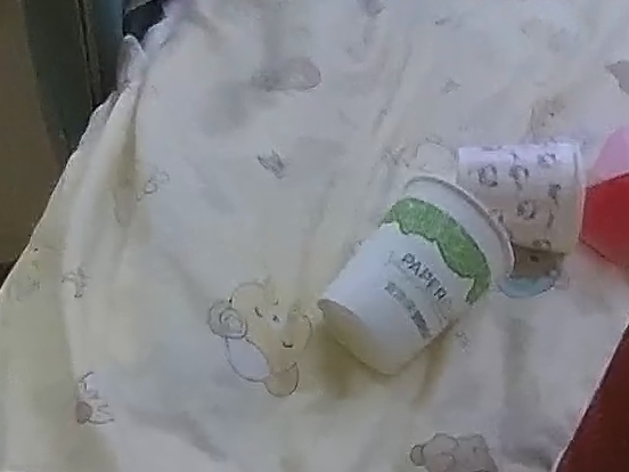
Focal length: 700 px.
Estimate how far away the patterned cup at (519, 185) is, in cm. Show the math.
True size ≈ 6.3 cm
Opposite edges: (517, 144), (524, 251)
Size in pixels = √((524 − 517)² + (251 − 144)²) = 107 px
Distance from the camera = focal length × true size / size in pixels = 700 × 6.3 / 107 = 41.2 cm
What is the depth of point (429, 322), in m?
0.331
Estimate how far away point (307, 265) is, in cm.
39.3
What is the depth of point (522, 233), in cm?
39.9
